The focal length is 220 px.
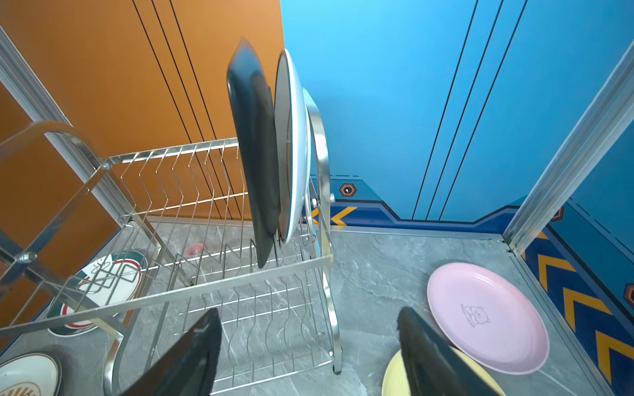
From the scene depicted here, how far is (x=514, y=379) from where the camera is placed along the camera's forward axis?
379 millimetres

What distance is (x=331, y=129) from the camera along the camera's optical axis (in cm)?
51.3

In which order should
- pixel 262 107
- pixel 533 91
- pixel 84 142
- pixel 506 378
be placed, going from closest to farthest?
1. pixel 262 107
2. pixel 84 142
3. pixel 506 378
4. pixel 533 91

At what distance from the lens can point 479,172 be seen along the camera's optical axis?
20.80 inches

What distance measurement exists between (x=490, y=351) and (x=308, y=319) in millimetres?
342

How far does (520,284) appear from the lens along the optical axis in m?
0.50

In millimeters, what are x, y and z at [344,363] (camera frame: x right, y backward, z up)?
(66, -411, -297)

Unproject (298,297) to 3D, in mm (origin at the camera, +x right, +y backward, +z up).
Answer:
(-25, -508, -225)

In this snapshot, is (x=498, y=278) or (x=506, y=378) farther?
(x=498, y=278)

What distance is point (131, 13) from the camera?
42.2 centimetres

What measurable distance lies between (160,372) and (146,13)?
0.57 meters

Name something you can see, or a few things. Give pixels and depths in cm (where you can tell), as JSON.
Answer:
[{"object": "shiny steel wire dish rack", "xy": [212, 283]}, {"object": "square black floral plate", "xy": [253, 154], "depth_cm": 16.7}]

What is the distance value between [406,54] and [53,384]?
34.35 inches

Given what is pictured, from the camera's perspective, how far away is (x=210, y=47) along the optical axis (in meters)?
0.44

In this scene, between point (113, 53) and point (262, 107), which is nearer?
point (262, 107)

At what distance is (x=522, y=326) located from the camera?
0.43 meters

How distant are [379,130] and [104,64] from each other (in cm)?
61.8

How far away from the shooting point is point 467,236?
2.013 feet
